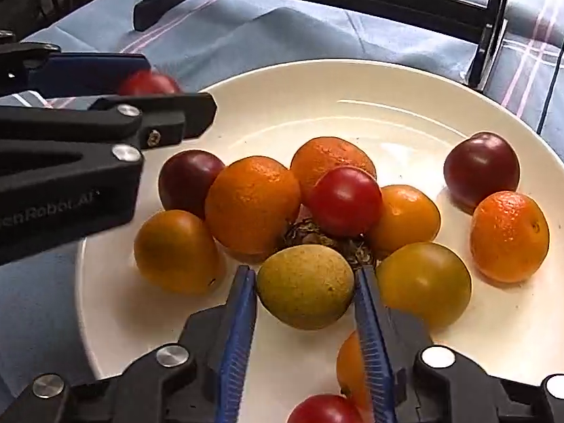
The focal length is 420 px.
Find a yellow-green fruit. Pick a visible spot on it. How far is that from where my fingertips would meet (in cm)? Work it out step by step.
Where the fingertips would meet: pixel (310, 287), depth ~ 12.9 cm
Yellow-green fruit: pixel (305, 286), depth ~ 11.1 cm
Ahead = object depth - fingertip depth = 11.1 - 12.9 = -1.8 cm
Right of the fingertips ~ -0.2 cm
Down from the fingertips ~ -0.6 cm
Total distance = sqrt(ahead**2 + right**2 + down**2) = sqrt((-1.8)**2 + (-0.2)**2 + (-0.6)**2) = 1.9 cm
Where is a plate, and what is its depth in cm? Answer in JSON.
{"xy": [541, 172], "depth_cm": 20.7}
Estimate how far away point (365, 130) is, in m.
0.26
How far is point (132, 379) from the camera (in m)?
0.07
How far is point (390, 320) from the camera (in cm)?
9.1
